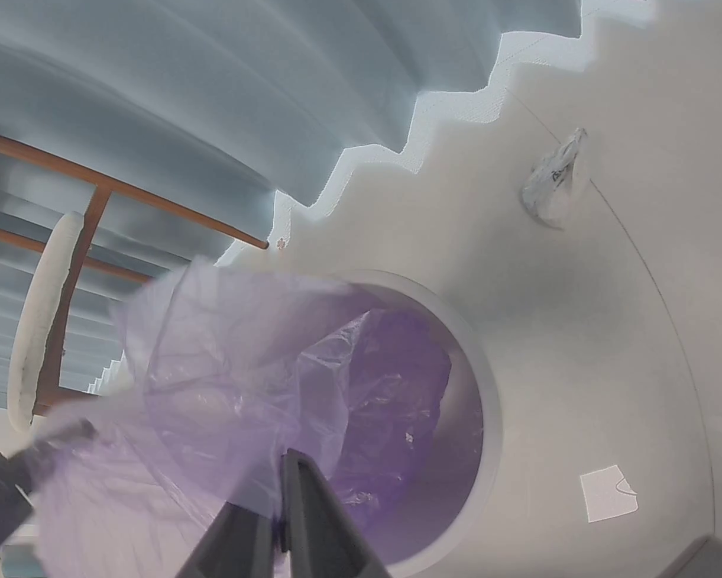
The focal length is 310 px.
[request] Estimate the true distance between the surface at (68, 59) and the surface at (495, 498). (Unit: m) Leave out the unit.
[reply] 0.779
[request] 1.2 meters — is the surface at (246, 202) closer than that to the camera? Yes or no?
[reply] Yes.
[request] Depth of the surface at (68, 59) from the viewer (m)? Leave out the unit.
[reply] 0.219
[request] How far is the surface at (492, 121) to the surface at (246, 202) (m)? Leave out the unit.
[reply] 0.509
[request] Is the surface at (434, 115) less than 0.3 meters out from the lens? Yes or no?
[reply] No.
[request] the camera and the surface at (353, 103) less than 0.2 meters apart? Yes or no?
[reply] No.
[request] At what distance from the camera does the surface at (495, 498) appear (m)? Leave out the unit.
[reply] 0.322
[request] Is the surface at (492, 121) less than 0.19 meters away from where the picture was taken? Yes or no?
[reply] No.
